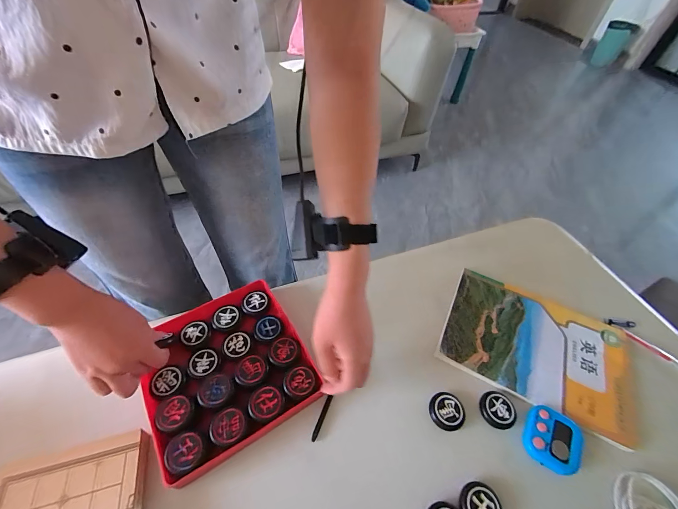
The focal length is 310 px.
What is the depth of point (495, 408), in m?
0.399
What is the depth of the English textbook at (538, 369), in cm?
46.2
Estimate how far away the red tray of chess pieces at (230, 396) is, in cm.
41.4
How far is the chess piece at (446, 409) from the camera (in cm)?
40.2
